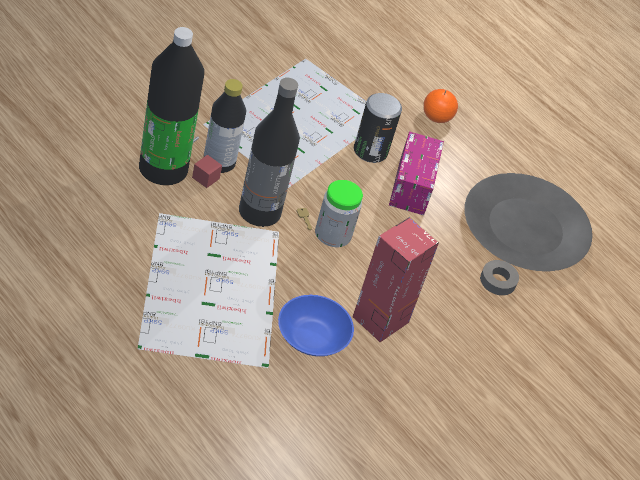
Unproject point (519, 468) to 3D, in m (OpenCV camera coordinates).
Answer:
(0.313, 0.358, 2.190)

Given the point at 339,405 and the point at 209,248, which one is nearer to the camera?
the point at 339,405

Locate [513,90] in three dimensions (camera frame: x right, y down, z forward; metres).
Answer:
(0.389, -0.300, 2.806)

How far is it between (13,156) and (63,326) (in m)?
0.38

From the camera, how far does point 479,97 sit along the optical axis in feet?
9.09

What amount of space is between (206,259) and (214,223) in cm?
8.5

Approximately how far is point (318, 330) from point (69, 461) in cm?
47.4

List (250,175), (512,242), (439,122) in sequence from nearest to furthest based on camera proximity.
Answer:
(250,175), (512,242), (439,122)

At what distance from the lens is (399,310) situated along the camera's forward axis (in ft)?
7.45

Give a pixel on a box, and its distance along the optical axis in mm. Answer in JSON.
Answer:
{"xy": [416, 173], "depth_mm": 2488}

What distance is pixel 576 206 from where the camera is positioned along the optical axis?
2589mm

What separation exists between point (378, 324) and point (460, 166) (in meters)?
0.47

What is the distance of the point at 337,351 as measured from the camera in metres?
2.24

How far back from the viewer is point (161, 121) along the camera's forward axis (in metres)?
2.34

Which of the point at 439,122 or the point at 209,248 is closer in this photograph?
the point at 209,248

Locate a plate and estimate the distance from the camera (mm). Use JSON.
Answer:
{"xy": [528, 222], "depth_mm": 2556}

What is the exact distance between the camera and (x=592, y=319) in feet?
7.97

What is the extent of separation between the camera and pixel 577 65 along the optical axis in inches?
114.15

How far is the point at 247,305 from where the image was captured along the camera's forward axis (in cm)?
230.7
